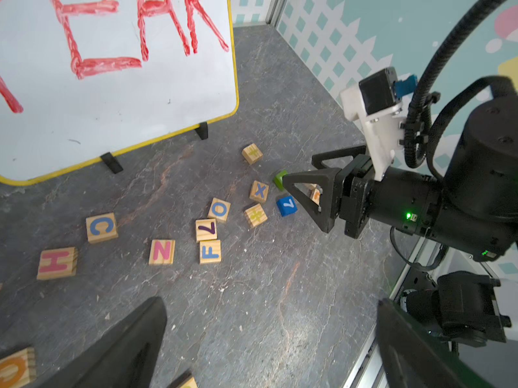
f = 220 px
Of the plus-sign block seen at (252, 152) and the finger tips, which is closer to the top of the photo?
The plus-sign block seen at (252, 152).
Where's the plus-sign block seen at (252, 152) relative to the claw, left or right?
left
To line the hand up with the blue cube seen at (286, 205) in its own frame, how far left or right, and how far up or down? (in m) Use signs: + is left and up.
(-0.034, -0.121)
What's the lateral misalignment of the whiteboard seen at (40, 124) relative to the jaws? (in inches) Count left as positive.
10.3
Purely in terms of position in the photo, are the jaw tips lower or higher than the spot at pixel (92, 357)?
Higher.
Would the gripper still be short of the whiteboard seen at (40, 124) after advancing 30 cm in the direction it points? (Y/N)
N.
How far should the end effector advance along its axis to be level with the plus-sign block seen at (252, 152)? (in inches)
13.6
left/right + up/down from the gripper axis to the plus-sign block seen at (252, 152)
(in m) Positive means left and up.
(0.032, -0.046)
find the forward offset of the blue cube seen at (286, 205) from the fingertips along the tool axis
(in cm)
28.4
